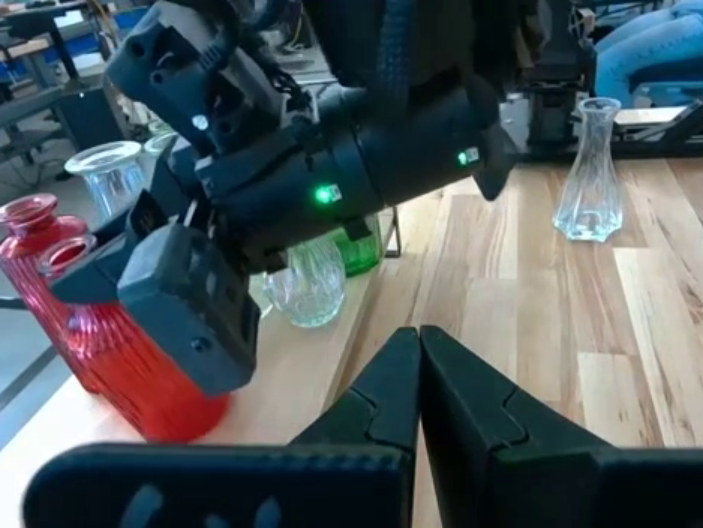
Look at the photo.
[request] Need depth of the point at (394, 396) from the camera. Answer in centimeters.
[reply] About 7.0 centimeters.
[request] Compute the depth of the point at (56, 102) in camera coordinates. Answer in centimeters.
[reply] About 337.6 centimeters.
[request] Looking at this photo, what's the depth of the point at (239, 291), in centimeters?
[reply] About 18.2 centimeters.
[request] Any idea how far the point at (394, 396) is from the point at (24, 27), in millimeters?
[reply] About 4578 millimeters.
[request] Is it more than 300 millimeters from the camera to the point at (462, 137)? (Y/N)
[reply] N.
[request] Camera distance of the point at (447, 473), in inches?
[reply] About 3.1 inches.
